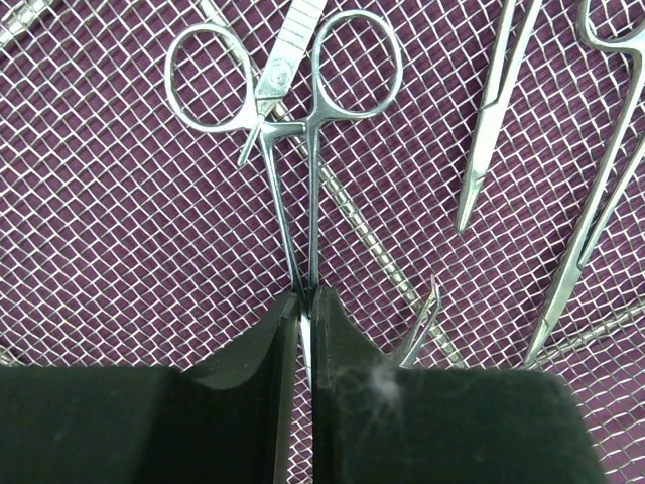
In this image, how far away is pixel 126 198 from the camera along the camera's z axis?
5.39 inches

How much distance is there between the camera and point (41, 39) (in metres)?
0.119

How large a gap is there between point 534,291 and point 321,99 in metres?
0.109

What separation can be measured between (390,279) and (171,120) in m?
0.095

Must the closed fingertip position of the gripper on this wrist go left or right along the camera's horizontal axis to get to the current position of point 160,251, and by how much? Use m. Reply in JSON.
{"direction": "left", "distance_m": 0.054}

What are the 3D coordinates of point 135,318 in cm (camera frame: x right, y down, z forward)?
(-7.5, 2.8, 15.4)

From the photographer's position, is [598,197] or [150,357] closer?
[598,197]

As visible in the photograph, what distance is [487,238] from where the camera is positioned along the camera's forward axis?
0.145 metres

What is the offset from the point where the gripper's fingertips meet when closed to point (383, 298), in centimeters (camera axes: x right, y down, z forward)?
(2.9, 0.2, 0.5)

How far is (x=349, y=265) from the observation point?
14.8 centimetres

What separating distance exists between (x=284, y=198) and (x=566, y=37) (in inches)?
4.04

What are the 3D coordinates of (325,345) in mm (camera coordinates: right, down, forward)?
(0, 22, 88)

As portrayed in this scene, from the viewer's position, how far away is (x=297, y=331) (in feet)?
0.385

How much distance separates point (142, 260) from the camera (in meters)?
0.146

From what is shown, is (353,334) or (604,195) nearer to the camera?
(353,334)

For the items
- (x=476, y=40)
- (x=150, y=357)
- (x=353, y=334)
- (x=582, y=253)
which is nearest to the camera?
(x=353, y=334)

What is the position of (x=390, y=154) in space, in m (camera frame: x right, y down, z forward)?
(0.022, -0.031, 0.133)

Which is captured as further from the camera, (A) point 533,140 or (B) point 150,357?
(B) point 150,357

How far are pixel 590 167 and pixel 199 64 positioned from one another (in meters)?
0.135

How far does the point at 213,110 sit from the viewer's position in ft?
0.418

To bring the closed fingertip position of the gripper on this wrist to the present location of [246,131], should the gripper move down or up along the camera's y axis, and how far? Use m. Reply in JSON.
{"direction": "up", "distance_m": 0.056}

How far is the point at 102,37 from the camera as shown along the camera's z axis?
0.392ft

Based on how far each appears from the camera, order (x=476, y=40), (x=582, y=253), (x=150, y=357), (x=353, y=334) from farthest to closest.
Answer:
(x=150, y=357) > (x=582, y=253) > (x=476, y=40) > (x=353, y=334)

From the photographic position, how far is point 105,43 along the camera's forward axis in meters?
0.120

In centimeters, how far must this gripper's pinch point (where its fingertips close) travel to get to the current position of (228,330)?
3.7

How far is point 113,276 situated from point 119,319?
19 millimetres

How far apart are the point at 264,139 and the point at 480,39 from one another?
0.074 meters
